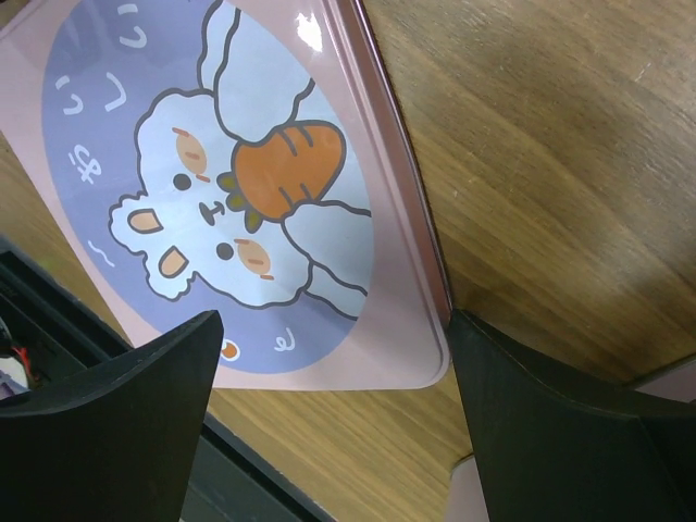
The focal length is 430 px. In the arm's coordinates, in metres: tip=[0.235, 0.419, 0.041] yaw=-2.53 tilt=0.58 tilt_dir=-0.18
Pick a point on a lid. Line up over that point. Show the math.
Lid: at (213, 149)
Spot straight below the gripper: (349, 301)
Gap right in the image ≈ -0.051 m
Gap up in the image ≈ 0.052 m
Image right, in the arm's axes = (cos(yaw), sin(yaw)) = (cos(-2.53), sin(-2.53)) = (-0.819, -0.574)
Image up, in the arm's axes = (-sin(yaw), cos(yaw)) = (0.574, -0.819)
Move = gap right · image right + gap up · image up = -0.051 · (-0.819, -0.574) + 0.052 · (0.574, -0.819) = (0.072, -0.013) m
Goal = tip + move = (0.235, 0.419) + (0.072, -0.013) = (0.307, 0.406) m
Distance to move = √(0.072² + (-0.013)²) = 0.073 m
Lined up before moving (within 0.02 m)? 0.073 ≥ 0.02, so no
